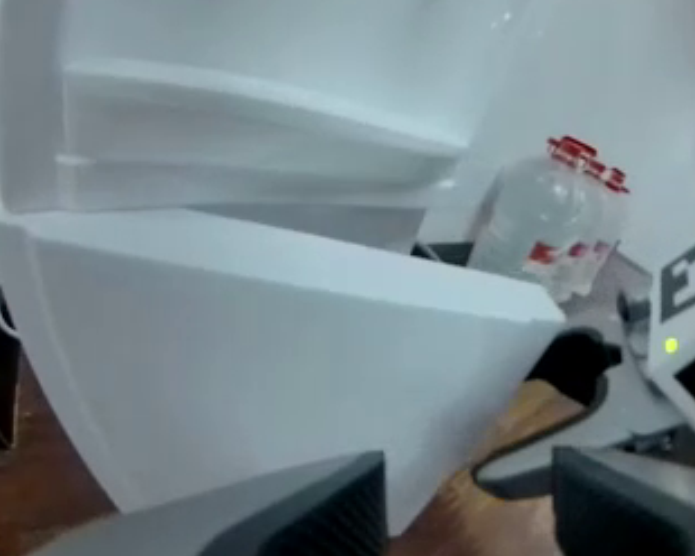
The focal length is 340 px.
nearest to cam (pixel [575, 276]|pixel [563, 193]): pixel [563, 193]
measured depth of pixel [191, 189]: 153 millimetres
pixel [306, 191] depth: 186 millimetres
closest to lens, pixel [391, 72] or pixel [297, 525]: pixel [297, 525]
